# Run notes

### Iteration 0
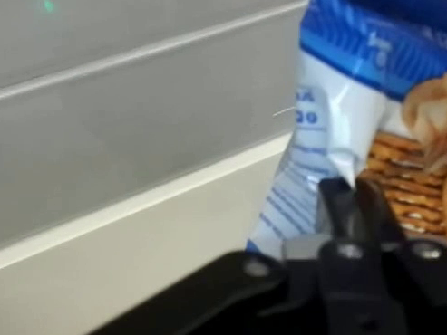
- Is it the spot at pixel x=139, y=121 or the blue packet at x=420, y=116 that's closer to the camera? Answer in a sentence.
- Comparing the spot at pixel x=139, y=121 with the blue packet at x=420, y=116, the nearer to the camera is the blue packet at x=420, y=116.
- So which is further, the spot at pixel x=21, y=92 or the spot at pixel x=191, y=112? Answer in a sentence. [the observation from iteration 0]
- Between the spot at pixel x=191, y=112 and the spot at pixel x=21, y=92, the one that lies farther from the camera is the spot at pixel x=191, y=112.
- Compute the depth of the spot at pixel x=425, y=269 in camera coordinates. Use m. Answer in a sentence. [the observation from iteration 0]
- The camera sees the spot at pixel x=425, y=269 at a depth of 0.121 metres.

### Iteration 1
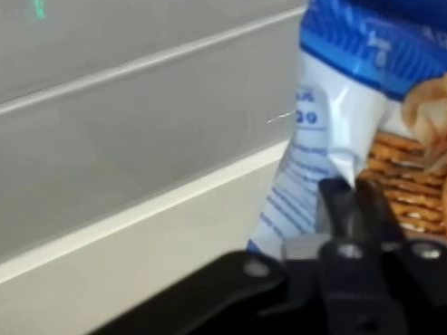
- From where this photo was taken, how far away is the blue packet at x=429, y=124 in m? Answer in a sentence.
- The depth of the blue packet at x=429, y=124 is 0.169 metres.
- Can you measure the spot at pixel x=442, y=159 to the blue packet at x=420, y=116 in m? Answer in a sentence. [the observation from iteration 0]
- A string stretched from the spot at pixel x=442, y=159 to the blue packet at x=420, y=116 would measure 0.013 metres.

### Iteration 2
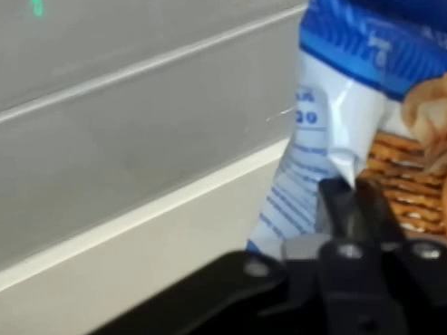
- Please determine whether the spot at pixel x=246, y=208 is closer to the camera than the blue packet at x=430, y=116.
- no
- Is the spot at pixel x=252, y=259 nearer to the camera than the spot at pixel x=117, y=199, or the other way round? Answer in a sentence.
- Between the spot at pixel x=117, y=199 and the spot at pixel x=252, y=259, the one closer to the camera is the spot at pixel x=252, y=259.
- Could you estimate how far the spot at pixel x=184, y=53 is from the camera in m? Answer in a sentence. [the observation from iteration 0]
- The camera sees the spot at pixel x=184, y=53 at a depth of 0.455 metres.

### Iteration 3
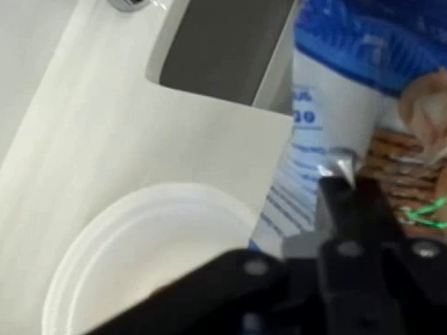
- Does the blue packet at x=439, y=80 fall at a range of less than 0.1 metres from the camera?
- no
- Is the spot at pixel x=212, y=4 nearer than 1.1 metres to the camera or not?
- yes
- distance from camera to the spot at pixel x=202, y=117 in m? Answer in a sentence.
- The distance between the camera and the spot at pixel x=202, y=117 comes out to 0.454 metres.
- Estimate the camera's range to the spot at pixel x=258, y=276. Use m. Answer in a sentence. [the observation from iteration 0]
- From where the picture was taken, the spot at pixel x=258, y=276 is about 0.117 metres away.
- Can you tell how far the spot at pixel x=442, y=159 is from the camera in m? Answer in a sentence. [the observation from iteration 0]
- The depth of the spot at pixel x=442, y=159 is 0.168 metres.
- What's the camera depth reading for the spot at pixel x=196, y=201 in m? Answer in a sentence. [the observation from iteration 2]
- The spot at pixel x=196, y=201 appears at a camera distance of 0.493 metres.
